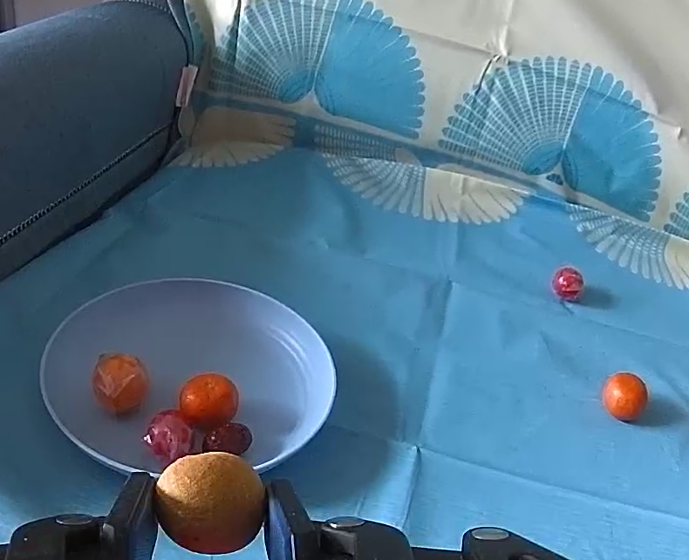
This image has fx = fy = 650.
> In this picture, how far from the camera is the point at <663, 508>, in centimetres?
41.1 cm
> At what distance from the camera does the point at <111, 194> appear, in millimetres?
650 mm
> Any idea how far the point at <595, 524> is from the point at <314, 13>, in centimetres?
61.3 cm
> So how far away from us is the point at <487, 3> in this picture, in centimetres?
69.4 cm
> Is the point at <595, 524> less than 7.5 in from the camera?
nope
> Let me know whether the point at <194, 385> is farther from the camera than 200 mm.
yep
